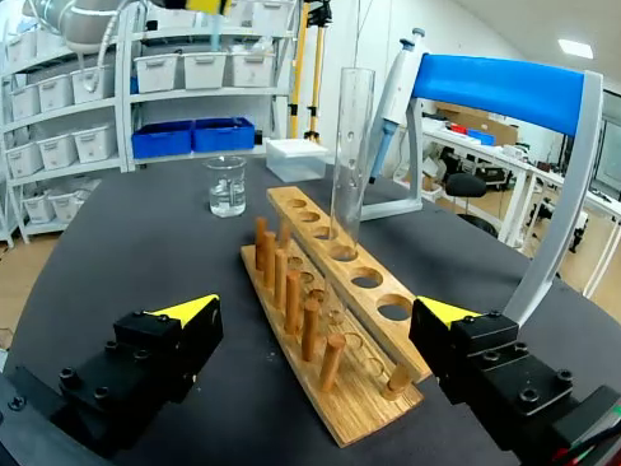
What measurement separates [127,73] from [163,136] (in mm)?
515

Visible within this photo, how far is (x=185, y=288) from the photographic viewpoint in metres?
0.26

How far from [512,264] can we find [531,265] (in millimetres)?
179

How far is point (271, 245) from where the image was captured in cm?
23.6

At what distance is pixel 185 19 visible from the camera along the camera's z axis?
114.8 centimetres

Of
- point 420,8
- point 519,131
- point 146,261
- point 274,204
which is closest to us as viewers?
point 274,204

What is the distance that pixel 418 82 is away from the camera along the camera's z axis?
0.30 metres

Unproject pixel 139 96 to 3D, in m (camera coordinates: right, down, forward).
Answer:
(-1.089, -0.820, 1.268)

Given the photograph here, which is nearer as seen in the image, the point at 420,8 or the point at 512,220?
the point at 512,220

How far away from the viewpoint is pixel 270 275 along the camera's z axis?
252 millimetres

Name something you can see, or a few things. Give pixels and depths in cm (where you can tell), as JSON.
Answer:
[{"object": "wooden rack", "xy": [332, 330]}, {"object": "clear test tube", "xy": [351, 143]}, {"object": "beaker", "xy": [227, 183]}, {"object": "pipette", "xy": [396, 87], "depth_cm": 29.4}]

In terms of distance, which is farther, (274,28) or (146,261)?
(274,28)

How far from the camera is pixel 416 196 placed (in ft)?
1.51

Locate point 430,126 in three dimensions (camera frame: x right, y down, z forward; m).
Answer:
(0.992, -0.857, 1.925)

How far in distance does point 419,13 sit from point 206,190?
335.3 centimetres

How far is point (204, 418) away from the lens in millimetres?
147

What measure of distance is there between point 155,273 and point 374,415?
0.27 meters

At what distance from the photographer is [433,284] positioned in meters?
0.29
